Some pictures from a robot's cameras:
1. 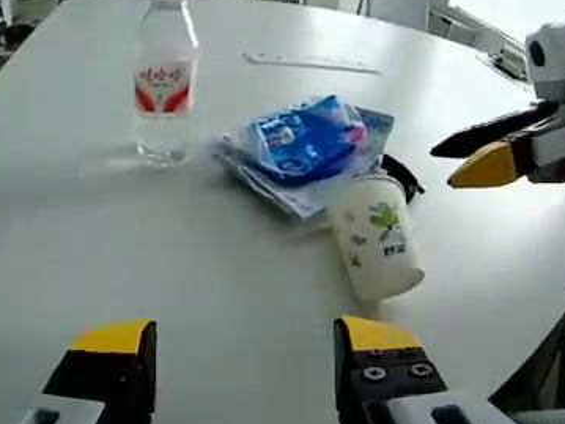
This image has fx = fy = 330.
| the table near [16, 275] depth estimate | 18 centimetres. |
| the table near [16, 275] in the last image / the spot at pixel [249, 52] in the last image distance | 52 centimetres. |
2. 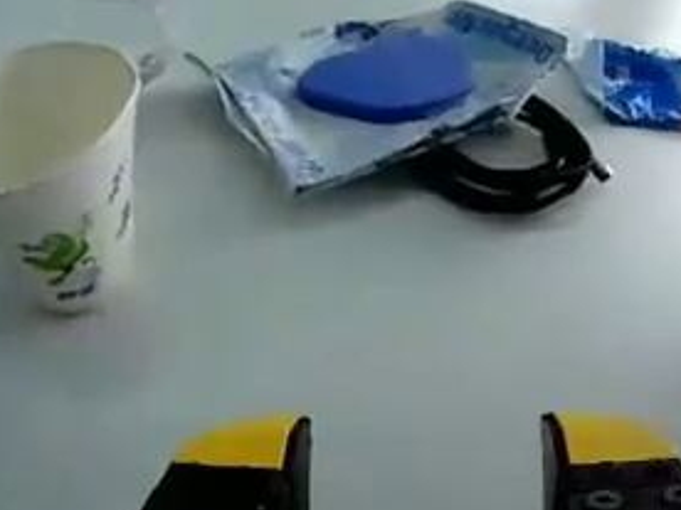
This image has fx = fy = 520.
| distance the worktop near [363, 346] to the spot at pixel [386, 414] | 3 centimetres. |
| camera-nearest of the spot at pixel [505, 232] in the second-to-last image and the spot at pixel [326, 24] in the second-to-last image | The spot at pixel [505, 232] in the second-to-last image. |
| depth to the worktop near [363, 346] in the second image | 20 centimetres. |
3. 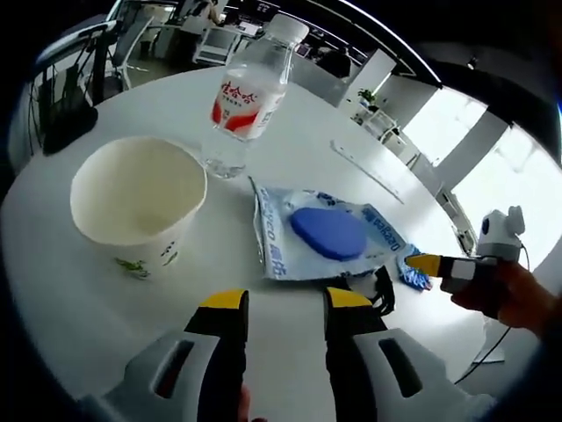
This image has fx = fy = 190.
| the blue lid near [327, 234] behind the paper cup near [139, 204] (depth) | 10 centimetres. |
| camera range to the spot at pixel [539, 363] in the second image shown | 20 centimetres. |
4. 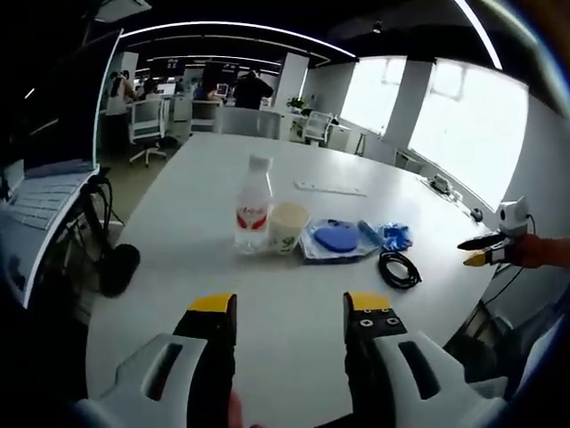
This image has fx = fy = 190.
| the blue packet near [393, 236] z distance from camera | 46 centimetres. |
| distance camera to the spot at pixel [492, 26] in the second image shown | 31 centimetres. |
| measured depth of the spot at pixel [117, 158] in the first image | 29 centimetres. |
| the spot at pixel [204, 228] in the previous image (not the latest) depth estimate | 15 centimetres. |
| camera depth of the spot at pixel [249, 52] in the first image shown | 55 centimetres. |
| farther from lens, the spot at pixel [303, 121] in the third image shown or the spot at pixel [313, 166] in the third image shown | The spot at pixel [303, 121] in the third image shown. |
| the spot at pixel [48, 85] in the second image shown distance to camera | 16 centimetres. |
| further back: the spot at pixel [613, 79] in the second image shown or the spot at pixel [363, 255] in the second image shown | The spot at pixel [613, 79] in the second image shown. |
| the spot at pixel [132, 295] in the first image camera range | 20 centimetres. |
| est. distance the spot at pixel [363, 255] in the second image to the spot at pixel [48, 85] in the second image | 14 centimetres. |
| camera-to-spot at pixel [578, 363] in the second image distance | 20 centimetres. |
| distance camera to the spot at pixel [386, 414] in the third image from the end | 18 centimetres. |
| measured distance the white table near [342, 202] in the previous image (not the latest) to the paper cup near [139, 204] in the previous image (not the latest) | 25 centimetres. |
